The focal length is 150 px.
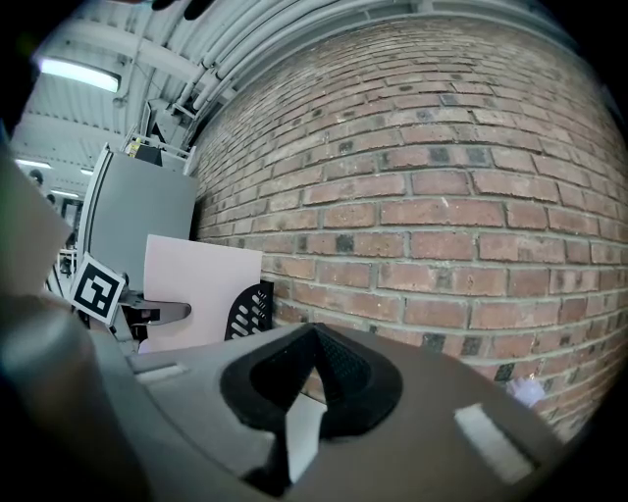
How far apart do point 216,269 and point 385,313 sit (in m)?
0.327

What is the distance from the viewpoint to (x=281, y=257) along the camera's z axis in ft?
1.250

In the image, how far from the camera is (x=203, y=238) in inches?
26.88

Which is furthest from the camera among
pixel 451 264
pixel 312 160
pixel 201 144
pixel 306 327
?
pixel 201 144

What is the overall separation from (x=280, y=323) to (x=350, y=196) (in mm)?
357

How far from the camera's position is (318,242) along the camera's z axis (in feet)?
1.077

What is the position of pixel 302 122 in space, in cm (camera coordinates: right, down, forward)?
(-4.0, -41.6, 39.4)

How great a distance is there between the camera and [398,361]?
5.7 centimetres

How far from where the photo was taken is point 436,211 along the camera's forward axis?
8.45 inches

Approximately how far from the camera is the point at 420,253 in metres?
0.225

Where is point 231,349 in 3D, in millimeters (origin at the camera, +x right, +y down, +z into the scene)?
(-44, 53, 64)

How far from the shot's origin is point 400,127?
248mm

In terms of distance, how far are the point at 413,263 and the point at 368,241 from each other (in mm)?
91

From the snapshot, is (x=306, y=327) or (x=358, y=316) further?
(x=358, y=316)

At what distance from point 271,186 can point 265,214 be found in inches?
3.48

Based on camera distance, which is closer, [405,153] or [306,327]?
[306,327]

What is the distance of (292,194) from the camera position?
0.380m

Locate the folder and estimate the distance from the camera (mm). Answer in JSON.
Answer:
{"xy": [202, 285], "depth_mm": 231}
